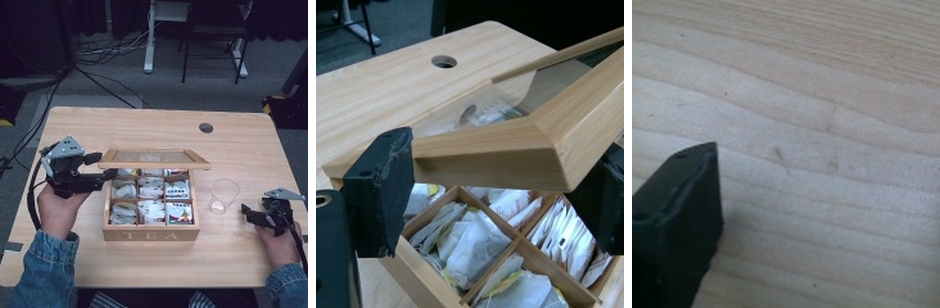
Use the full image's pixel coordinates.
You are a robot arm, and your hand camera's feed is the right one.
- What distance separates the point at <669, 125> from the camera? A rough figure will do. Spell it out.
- One hundred twenty-four millimetres
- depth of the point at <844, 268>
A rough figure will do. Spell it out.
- One hundred one millimetres
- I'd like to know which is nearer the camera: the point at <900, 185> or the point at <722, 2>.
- The point at <900, 185>
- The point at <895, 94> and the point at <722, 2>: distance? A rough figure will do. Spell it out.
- Seventy-four millimetres
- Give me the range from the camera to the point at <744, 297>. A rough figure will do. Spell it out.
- Ninety-nine millimetres
